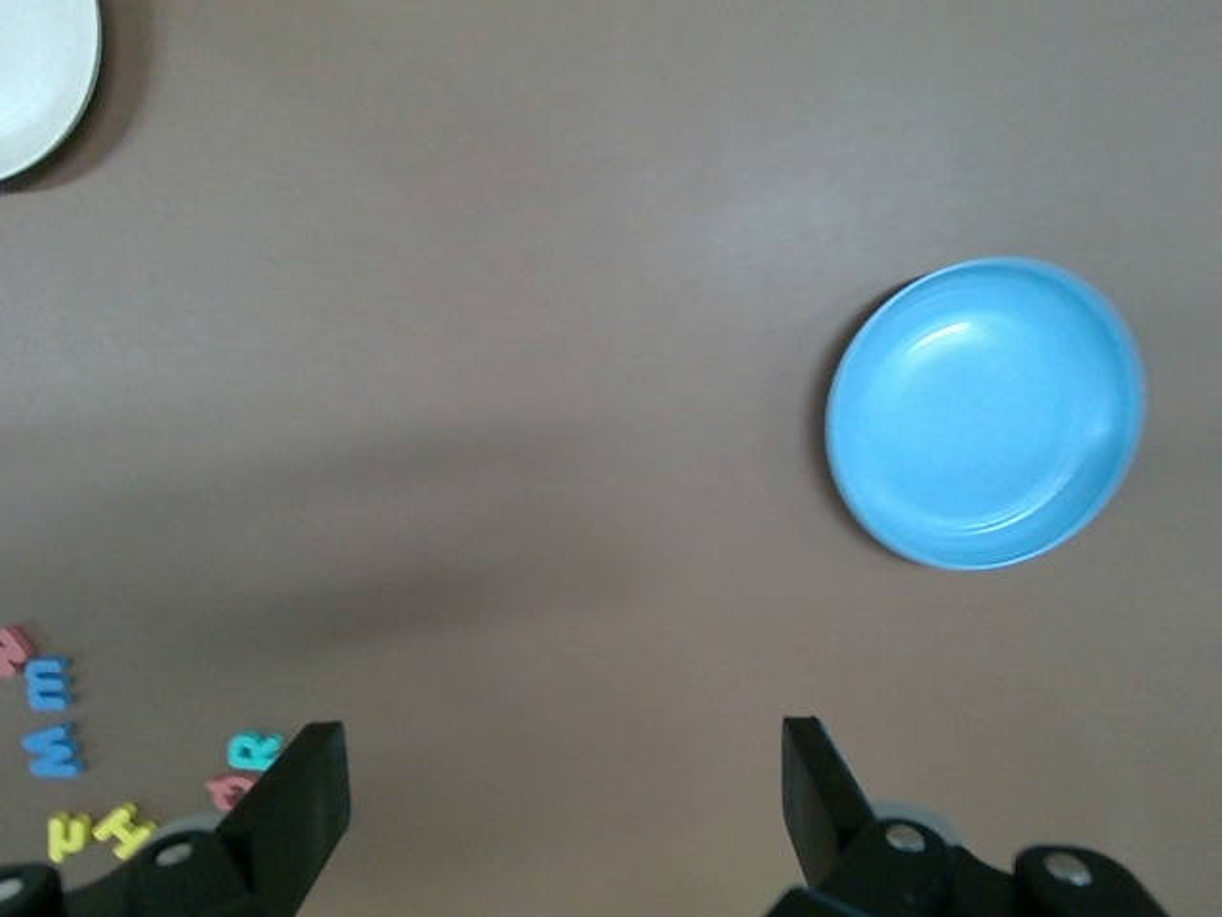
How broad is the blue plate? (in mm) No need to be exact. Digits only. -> 199
